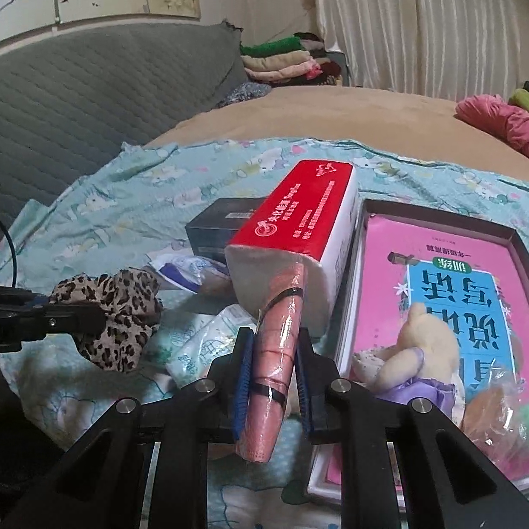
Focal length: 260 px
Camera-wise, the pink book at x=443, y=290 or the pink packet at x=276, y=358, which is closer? the pink packet
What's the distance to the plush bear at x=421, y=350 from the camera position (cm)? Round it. 13 centimetres
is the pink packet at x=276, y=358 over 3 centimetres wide no
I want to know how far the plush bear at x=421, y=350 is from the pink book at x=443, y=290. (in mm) 125 millimetres
